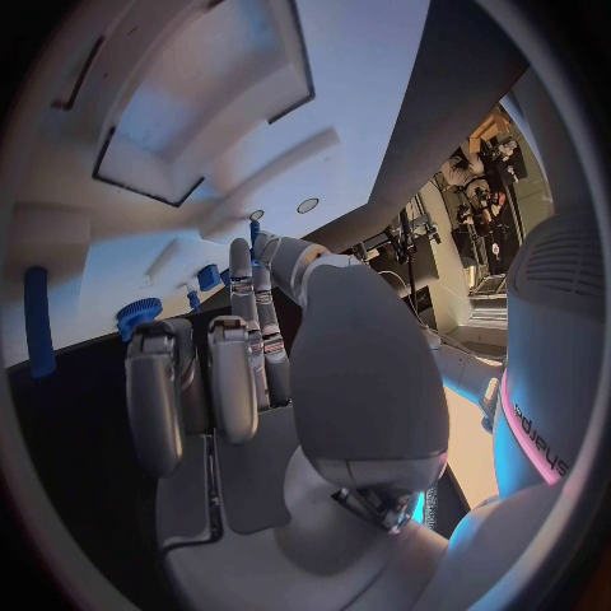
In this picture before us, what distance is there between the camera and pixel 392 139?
0.363 feet

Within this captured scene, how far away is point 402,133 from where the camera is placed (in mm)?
104

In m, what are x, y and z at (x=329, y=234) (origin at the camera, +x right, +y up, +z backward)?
(0.055, 0.111, -0.324)

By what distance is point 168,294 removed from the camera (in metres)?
0.185

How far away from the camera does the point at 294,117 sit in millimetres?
66

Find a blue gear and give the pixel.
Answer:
[136, 312]

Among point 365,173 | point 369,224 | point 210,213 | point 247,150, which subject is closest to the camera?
point 247,150

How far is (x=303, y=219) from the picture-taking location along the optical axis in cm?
18.3

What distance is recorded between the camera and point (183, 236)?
0.108 meters

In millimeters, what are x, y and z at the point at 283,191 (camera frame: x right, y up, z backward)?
(-13, 67, -115)

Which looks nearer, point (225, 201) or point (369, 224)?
point (225, 201)

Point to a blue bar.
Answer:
[40, 336]

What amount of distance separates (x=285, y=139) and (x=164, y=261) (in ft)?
0.392

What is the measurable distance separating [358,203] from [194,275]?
0.223 metres

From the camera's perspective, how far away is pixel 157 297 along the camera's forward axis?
0.561 feet

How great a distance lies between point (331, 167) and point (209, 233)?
0.101 m

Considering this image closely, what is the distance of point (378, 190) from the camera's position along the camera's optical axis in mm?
213

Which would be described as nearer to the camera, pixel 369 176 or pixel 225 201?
pixel 225 201

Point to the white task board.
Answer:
(192, 127)

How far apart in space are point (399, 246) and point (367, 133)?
76.8 cm
